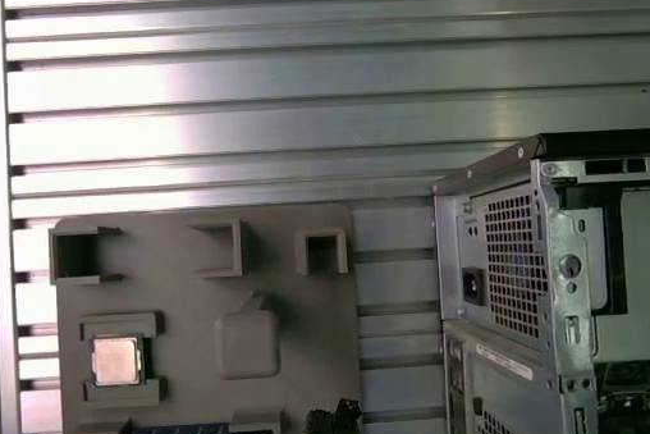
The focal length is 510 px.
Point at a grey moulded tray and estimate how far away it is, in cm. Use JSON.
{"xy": [181, 305], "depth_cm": 37.3}
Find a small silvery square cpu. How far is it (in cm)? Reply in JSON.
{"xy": [117, 361], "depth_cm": 35.7}
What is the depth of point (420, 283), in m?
0.383
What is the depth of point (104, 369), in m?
0.357
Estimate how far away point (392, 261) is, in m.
0.383
